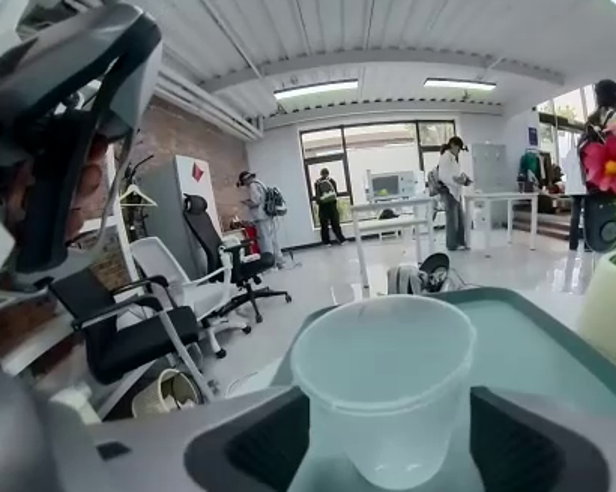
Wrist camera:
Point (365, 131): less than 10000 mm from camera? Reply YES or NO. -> YES.
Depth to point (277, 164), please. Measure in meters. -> 5.048 m.
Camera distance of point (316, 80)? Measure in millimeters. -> 3452 mm.
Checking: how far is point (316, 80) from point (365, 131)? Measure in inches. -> 66.9 in.
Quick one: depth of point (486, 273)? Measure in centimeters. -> 170.5 cm.
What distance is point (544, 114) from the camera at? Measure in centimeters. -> 351.4 cm.
